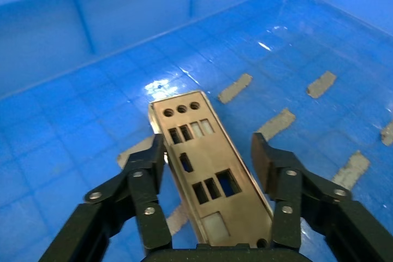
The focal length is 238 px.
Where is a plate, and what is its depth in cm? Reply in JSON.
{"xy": [205, 169], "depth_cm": 15.2}
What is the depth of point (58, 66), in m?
0.201
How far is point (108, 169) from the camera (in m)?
0.160
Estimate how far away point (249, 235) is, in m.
0.130
